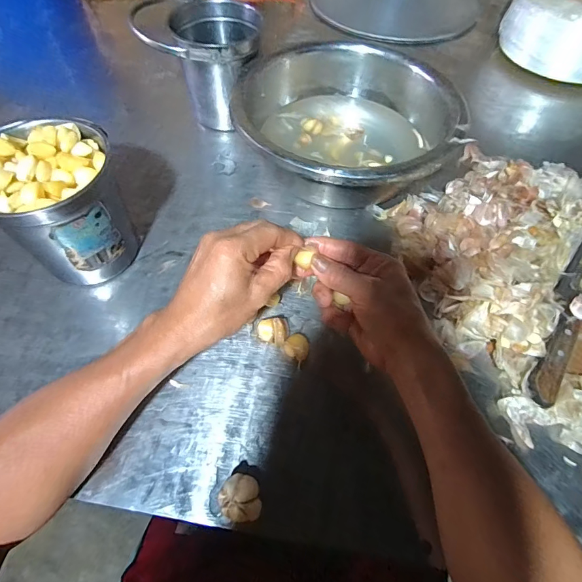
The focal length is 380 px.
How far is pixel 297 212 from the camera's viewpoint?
0.514m

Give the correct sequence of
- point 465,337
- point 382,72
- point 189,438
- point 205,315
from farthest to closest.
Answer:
point 382,72, point 465,337, point 189,438, point 205,315

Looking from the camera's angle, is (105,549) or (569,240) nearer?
(569,240)

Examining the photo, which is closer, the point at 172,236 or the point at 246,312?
the point at 246,312

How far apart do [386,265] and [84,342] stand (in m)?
0.324

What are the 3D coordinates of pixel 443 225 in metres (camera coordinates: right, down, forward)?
(0.181, -0.078, 0.451)

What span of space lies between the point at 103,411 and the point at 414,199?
1.413 feet

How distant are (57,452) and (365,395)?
307mm

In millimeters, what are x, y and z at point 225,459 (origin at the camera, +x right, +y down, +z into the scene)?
(-60, 155, 347)

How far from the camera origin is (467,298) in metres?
0.413

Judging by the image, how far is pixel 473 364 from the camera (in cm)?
40.3

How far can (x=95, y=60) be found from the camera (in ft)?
2.882

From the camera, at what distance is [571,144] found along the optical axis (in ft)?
2.037

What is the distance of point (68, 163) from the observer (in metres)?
0.370

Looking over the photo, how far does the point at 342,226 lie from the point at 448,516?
34.0 cm

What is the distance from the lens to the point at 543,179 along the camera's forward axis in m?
0.502

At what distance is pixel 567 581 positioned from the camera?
0.791ft

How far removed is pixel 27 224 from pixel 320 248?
0.269m

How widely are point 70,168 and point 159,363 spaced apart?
21.8cm

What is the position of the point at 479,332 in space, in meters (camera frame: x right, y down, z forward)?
(0.198, 0.044, 0.398)

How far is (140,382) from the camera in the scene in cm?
30.8

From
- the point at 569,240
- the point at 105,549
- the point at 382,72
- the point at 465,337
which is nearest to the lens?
the point at 465,337

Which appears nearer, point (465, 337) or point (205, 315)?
point (205, 315)
